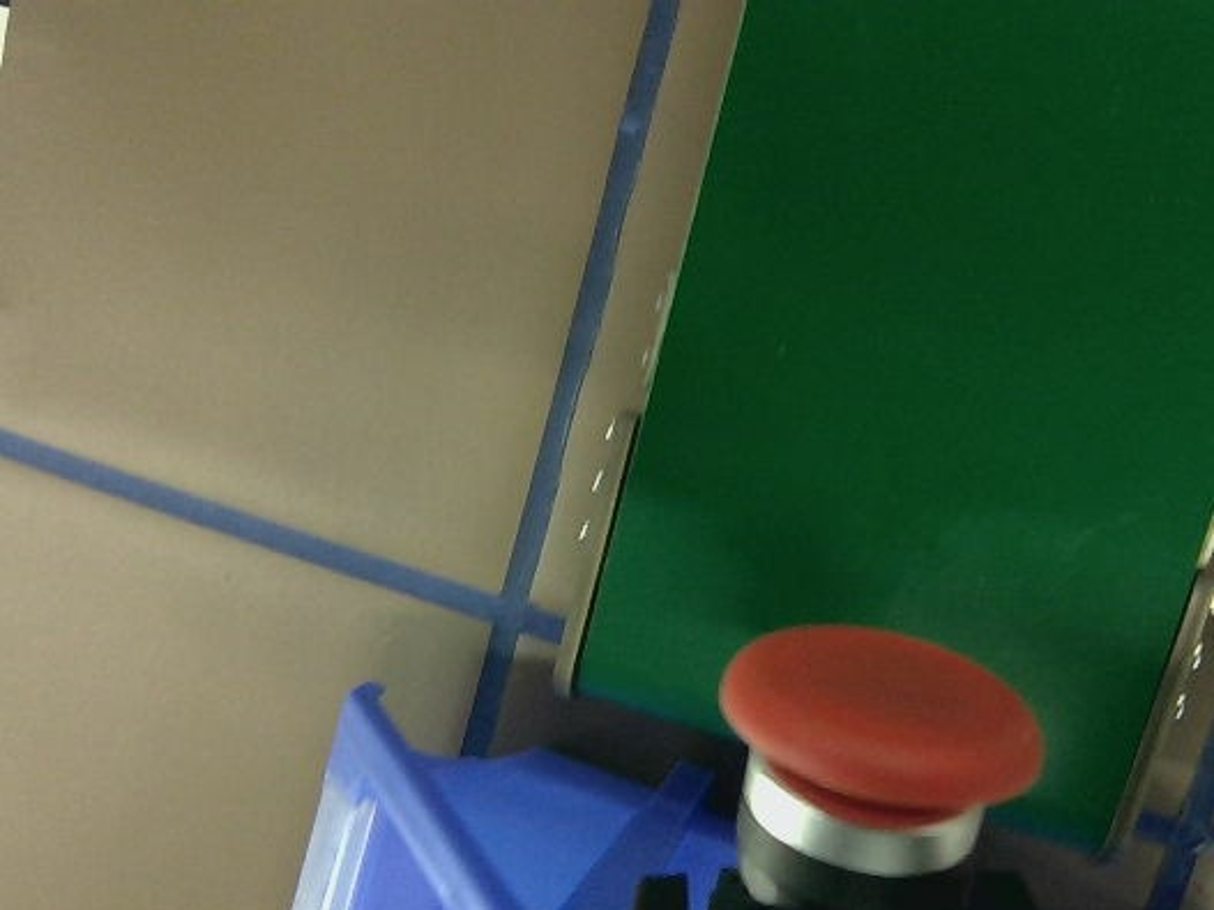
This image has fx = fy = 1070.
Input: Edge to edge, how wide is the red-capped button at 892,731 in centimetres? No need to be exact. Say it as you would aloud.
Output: Four centimetres.
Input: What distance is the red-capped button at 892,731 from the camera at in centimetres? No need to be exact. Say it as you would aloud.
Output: Fourteen centimetres.
